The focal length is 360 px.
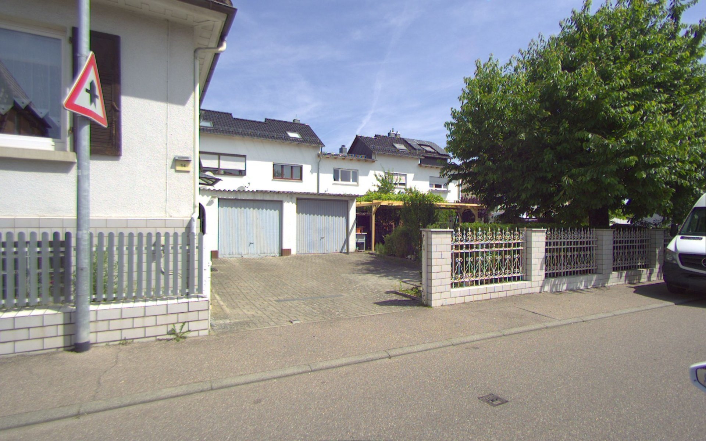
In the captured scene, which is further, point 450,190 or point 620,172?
point 450,190

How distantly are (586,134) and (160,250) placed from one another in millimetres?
9175

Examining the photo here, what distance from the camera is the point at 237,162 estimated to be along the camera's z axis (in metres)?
27.0

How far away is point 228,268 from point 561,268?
910 centimetres

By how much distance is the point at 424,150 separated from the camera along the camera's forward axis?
39.9 m

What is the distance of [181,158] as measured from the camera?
5.64 meters

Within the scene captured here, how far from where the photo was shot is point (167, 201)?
562cm

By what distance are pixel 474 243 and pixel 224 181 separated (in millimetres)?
22350

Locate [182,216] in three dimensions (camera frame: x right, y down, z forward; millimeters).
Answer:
(-2740, -98, 5720)

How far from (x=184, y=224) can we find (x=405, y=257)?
28.5ft

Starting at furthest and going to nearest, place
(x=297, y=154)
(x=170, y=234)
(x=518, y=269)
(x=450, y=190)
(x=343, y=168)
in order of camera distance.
(x=450, y=190) > (x=343, y=168) > (x=297, y=154) > (x=518, y=269) > (x=170, y=234)

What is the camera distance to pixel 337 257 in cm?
1378

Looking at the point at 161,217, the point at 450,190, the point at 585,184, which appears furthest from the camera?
the point at 450,190

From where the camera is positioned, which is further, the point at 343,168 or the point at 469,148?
the point at 343,168

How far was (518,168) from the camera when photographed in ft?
32.6

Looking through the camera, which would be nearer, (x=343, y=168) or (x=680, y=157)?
(x=680, y=157)

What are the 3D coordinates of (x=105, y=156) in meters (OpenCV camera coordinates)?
(-3.59, -0.92, 5.21)

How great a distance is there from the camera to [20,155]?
15.4 feet

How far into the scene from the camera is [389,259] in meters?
13.3

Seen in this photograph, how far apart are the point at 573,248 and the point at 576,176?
6.25 ft

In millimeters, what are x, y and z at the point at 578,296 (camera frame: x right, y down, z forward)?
(4796, 1521, 7772)

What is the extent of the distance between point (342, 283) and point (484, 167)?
193 inches

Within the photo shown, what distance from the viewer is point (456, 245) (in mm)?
8346
